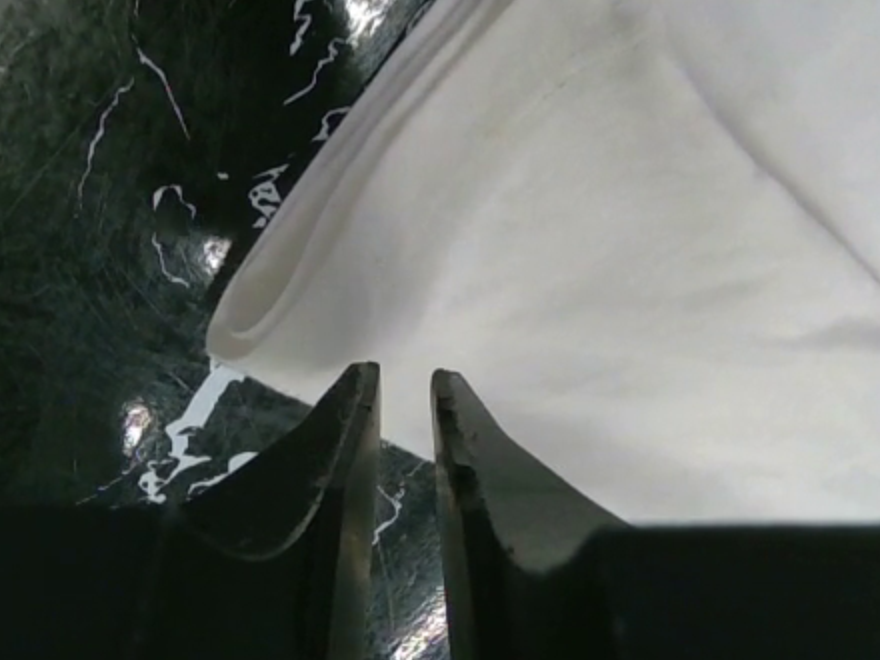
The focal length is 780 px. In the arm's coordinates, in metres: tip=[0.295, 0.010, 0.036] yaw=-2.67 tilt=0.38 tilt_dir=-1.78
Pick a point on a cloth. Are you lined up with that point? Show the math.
Cloth: at (695, 177)
Where the gripper would land: (382, 323)
Error right in the image ≈ 0.066 m
Error up in the image ≈ 0.029 m
Image right, in the arm's axes = (cos(yaw), sin(yaw)) = (cos(-2.67), sin(-2.67)) = (-0.891, -0.454)
Image up, in the arm's axes = (-sin(yaw), cos(yaw)) = (0.454, -0.891)
Move = error right · image right + error up · image up = 0.066 · (-0.891, -0.454) + 0.029 · (0.454, -0.891) = (-0.046, -0.056) m
New position = tip + move = (0.295, 0.010) + (-0.046, -0.056) = (0.249, -0.046) m
Length of the move = √((-0.046)² + (-0.056)²) = 0.072 m
Lined up (within 0.02 m)? 0.072 ≥ 0.02, so no
